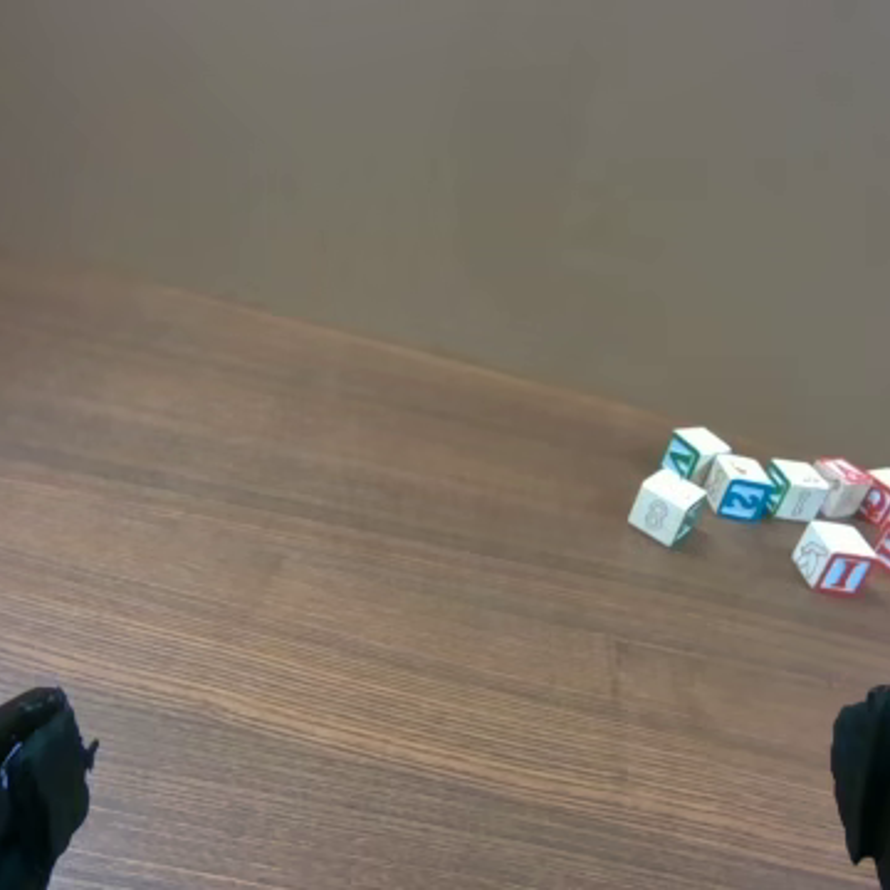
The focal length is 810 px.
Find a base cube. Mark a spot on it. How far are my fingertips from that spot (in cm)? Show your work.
Where the fingertips would meet: at (465, 731), depth ~ 9.5 cm
Base cube: at (671, 498), depth ~ 46.4 cm
Forward = object depth - fingertip depth = 46.4 - 9.5 = 36.9 cm
Right of the fingertips ~ 11.5 cm
Down from the fingertips ~ -0.4 cm
Distance = sqrt(forward**2 + right**2 + down**2) = sqrt(36.9**2 + 11.5**2 + (-0.4)**2) = 38.7 cm
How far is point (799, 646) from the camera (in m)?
0.42
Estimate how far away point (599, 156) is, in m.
0.55
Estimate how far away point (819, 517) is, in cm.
53.2
